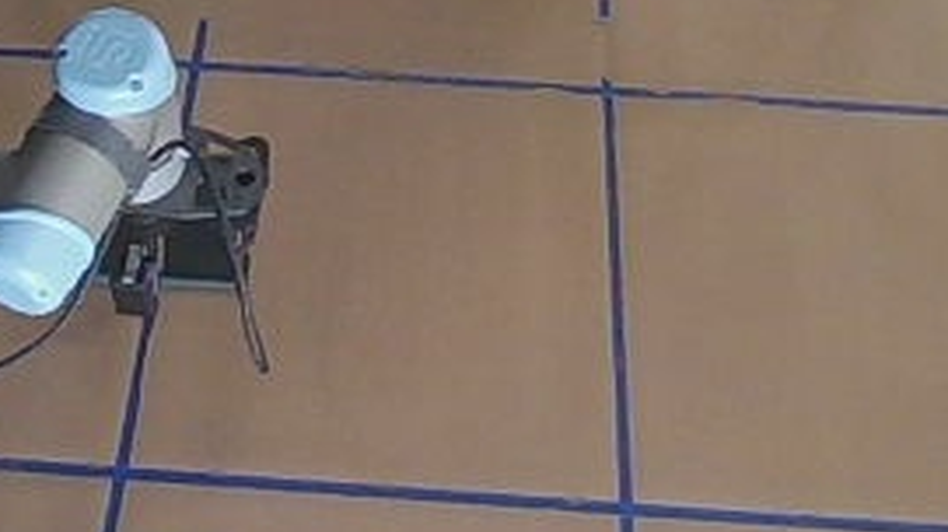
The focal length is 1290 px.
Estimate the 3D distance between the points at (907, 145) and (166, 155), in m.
0.711
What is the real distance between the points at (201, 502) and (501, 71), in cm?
49.4
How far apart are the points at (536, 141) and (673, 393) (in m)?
0.264
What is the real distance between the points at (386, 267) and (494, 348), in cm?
11.8
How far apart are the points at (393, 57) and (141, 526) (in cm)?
49.7
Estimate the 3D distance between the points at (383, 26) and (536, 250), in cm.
28.5
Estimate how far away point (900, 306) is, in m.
1.109
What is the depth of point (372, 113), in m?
1.223
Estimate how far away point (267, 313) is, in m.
1.103
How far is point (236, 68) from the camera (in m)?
1.256
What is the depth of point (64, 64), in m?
0.826
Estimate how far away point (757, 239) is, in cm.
114.8
